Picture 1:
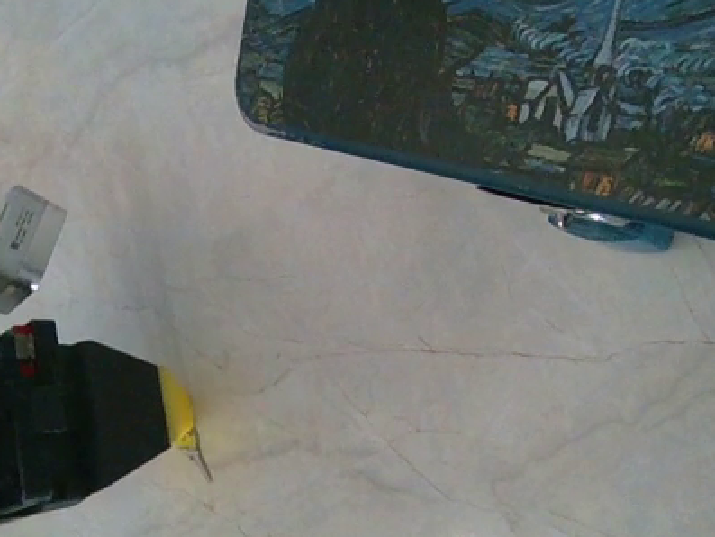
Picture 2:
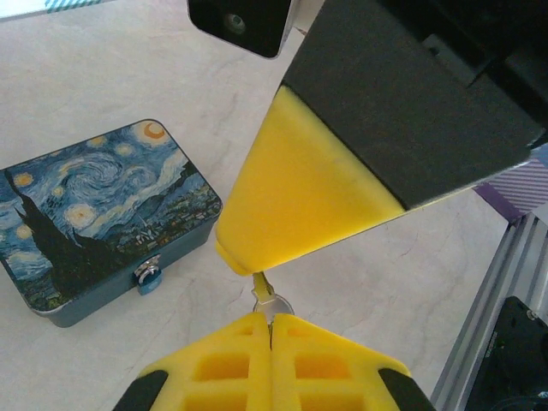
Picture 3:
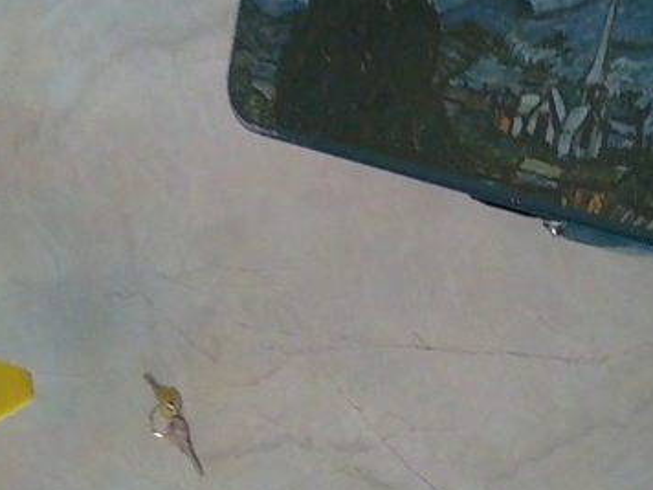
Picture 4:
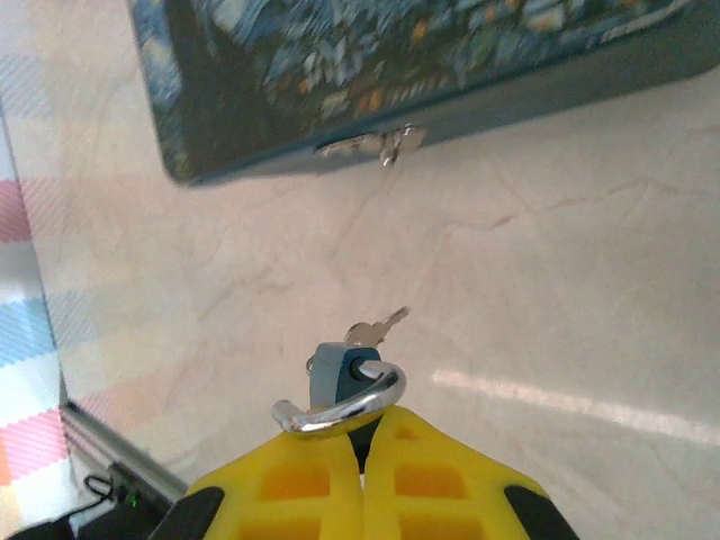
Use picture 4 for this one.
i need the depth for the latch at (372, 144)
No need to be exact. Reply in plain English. Looks like 5 inches.
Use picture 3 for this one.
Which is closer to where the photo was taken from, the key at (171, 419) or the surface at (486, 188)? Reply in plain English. The surface at (486, 188) is closer to the camera.
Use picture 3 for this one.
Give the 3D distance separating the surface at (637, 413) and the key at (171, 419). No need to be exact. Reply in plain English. Just about 9 inches.
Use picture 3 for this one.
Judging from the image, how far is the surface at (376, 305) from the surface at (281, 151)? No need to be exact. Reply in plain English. 3 inches
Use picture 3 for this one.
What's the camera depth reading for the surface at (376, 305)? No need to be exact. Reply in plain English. The camera is 10 inches from the surface at (376, 305).
